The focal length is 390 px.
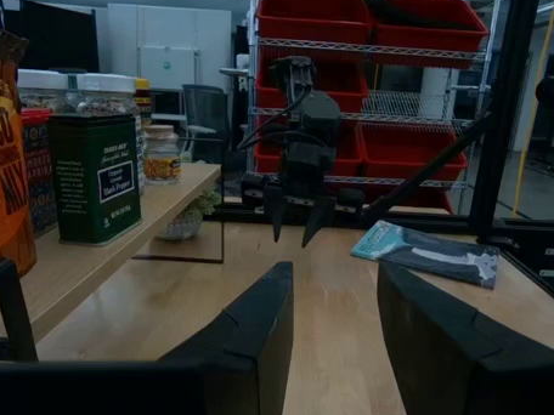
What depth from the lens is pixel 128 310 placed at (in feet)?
1.47

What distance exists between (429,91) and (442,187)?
0.68 metres

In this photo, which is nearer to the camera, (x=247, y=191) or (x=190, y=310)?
(x=190, y=310)

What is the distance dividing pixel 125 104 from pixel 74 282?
0.574ft

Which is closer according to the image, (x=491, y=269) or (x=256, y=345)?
(x=256, y=345)

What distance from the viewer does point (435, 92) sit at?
2323 millimetres

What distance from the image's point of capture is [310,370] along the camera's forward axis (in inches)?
14.00

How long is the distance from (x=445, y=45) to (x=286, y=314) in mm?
1966

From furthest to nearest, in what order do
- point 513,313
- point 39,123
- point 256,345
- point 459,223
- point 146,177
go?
point 459,223, point 513,313, point 146,177, point 39,123, point 256,345

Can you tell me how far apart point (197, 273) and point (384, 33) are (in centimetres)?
152.4

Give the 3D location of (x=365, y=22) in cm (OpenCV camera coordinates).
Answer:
(38.1, -79.6, 167.4)

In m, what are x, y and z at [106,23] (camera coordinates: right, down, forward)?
(-1.937, -2.099, 4.636)

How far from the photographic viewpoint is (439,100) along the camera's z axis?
7.184 ft

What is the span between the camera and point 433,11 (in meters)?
1.76

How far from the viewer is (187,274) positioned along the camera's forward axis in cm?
53.6

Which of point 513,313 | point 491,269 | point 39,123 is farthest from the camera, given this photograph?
point 491,269

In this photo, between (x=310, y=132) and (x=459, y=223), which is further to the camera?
(x=459, y=223)

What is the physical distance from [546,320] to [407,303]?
19.16 inches

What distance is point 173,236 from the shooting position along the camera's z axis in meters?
0.65

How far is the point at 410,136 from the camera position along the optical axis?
2.15 m

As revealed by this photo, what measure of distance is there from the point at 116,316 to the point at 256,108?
166.1 centimetres

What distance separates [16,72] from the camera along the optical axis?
20.9 cm

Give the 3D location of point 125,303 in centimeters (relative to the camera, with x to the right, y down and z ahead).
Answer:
(-17.2, 11.0, 45.9)
